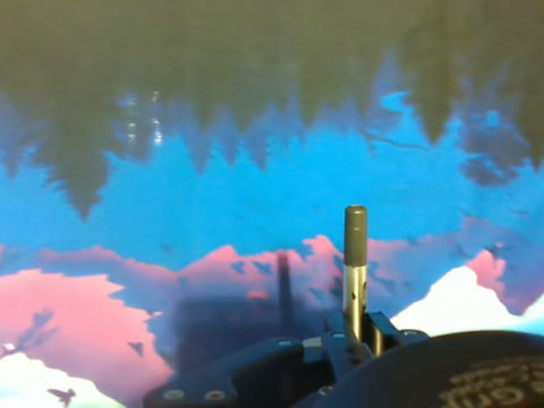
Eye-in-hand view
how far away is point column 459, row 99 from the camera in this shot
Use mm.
Depth: 431 mm.
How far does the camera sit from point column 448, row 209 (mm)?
Roughly 430 mm.
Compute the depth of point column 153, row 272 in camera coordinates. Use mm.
382 mm.
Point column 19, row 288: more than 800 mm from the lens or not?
Nope
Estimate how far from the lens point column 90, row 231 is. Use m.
The depth is 0.373 m.
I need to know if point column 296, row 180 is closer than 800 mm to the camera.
Yep
